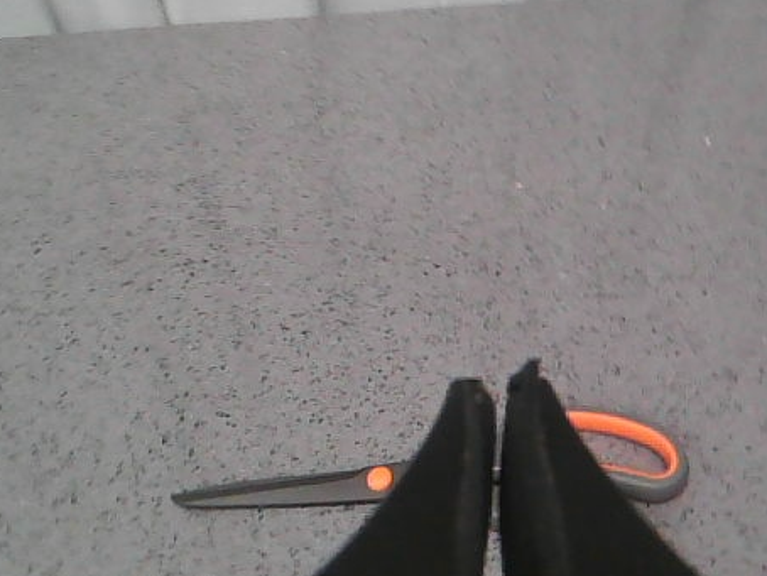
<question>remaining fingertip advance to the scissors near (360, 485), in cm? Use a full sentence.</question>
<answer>The fingertips would draw even with the scissors near (360, 485) after a forward move of 17 cm.</answer>
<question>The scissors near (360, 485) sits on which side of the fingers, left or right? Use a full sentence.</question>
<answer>In the photo, the scissors near (360, 485) is found to the left of the gripper.</answer>
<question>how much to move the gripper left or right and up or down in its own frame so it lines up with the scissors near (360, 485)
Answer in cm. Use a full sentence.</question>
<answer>To center the scissors near (360, 485) on the tool axis, the gripper moves 5 cm left and 15 cm down.</answer>
